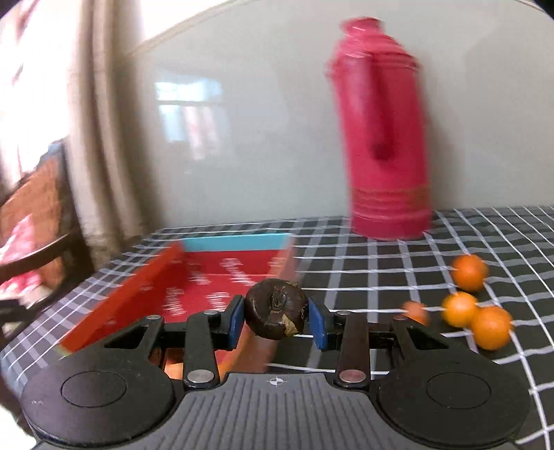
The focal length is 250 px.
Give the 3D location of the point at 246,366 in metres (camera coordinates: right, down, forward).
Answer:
(-0.020, 0.086, 0.161)

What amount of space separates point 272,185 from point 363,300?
360mm

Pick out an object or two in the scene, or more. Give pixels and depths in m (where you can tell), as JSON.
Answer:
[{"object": "red box", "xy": [139, 287], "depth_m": 0.268}, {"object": "dark brown round fruit", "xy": [276, 312]}, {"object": "tall red thermos", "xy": [384, 138], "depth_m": 0.302}]

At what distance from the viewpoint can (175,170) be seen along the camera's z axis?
0.61m

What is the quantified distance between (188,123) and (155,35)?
0.31 metres

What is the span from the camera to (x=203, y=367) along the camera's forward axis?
61 millimetres

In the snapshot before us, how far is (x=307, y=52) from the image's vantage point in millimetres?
417

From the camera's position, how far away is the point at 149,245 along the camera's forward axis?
0.54 m

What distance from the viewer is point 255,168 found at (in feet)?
1.79

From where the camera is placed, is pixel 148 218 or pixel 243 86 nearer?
pixel 243 86

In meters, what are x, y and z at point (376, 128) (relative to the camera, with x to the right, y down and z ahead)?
(0.127, -0.142, 0.292)

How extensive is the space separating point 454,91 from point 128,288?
2.041ft

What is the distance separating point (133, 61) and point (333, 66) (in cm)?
59.4

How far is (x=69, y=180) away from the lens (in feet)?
1.98

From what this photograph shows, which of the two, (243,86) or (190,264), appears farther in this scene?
(243,86)

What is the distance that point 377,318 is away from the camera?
22.1 cm

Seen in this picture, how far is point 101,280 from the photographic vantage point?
0.40 m

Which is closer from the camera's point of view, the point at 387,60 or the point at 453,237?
the point at 387,60
